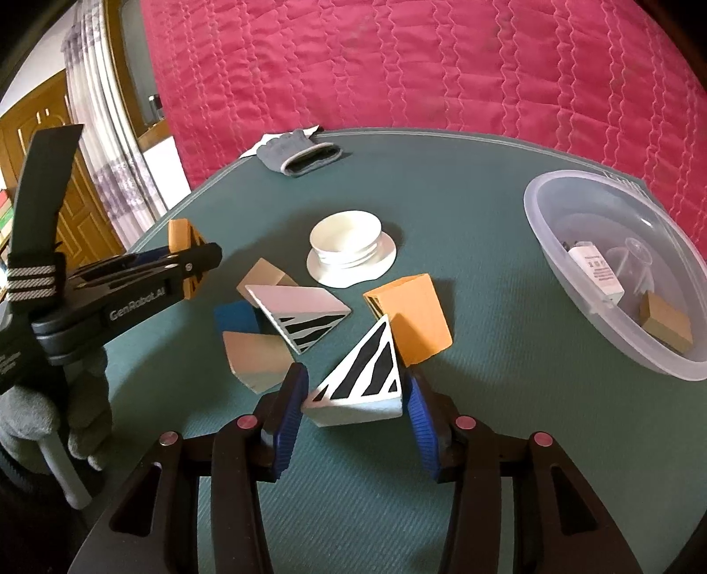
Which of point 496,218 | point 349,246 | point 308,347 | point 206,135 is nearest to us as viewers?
point 308,347

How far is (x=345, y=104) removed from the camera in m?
0.41

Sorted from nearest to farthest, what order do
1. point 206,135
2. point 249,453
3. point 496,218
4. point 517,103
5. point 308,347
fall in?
point 249,453 < point 308,347 < point 496,218 < point 517,103 < point 206,135

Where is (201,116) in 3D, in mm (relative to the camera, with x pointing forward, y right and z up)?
(525, -411, 492)

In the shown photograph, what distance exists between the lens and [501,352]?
0.13m

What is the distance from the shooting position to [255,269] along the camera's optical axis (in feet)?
0.55

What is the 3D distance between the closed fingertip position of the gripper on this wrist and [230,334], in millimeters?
70

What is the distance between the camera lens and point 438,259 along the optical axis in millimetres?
180

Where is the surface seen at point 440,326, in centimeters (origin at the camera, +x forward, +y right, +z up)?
(13.5, 4.4, -1.5)

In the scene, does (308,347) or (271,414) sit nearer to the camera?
(271,414)

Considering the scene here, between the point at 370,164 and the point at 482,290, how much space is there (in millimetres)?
227

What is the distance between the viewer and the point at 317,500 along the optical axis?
0.315 ft

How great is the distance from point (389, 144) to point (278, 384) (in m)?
0.36

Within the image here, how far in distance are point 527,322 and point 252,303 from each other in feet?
0.54

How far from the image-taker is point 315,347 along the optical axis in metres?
0.15

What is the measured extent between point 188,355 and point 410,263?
0.550 ft

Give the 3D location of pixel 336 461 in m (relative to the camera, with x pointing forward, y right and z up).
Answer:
(0.108, -0.008, -0.074)

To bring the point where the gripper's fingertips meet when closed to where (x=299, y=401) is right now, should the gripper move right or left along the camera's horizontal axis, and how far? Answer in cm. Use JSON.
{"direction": "left", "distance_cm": 2.3}

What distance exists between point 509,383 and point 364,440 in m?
0.08

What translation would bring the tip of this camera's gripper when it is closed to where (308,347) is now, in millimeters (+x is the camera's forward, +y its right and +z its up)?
(22, -27, 9)

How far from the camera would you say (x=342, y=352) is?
0.480ft

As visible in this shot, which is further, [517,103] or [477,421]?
[517,103]

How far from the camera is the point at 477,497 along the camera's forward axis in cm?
4.5

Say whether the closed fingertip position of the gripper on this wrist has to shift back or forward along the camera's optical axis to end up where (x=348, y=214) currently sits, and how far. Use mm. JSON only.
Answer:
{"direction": "forward", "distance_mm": 63}

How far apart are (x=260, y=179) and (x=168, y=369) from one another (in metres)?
0.29

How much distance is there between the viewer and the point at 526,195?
0.535ft

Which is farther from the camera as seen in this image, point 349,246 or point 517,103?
point 517,103
